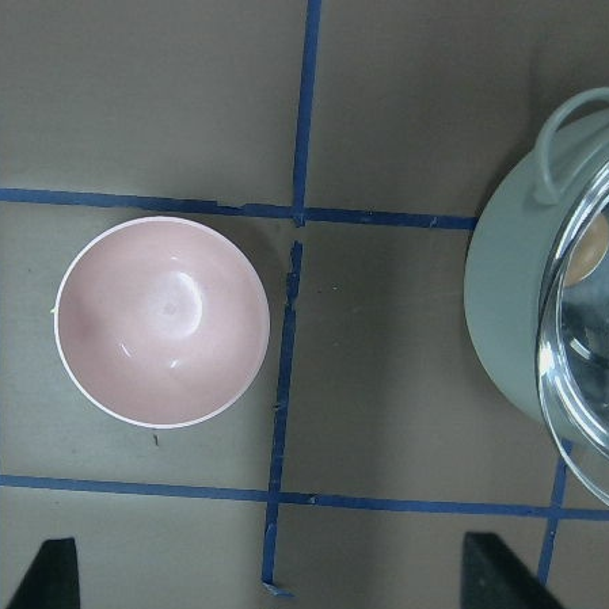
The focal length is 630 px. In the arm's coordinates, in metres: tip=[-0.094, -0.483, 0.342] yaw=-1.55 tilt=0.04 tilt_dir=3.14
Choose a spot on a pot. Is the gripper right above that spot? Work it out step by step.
Pot: at (555, 285)
Spot straight below the gripper: (236, 342)
Offset right in the image: about 0.182 m
Offset up in the image: about 0.047 m
Image right, in the arm's axes = (cos(yaw), sin(yaw)) = (cos(-1.55), sin(-1.55)) = (0.021, -1.000)
Image up, in the arm's axes = (-sin(yaw), cos(yaw)) = (1.000, 0.021)
Move = offset right * image right + offset up * image up = 0.182 * (0.021, -1.000) + 0.047 * (1.000, 0.021) = (0.051, -0.181) m
Target = tip + move = (-0.094, -0.483) + (0.051, -0.181) = (-0.043, -0.664) m
Distance to move = sqrt(0.051^2 + (-0.181)^2) = 0.188 m
Lined up (within 0.02 m)? 0.188 >= 0.02, so no
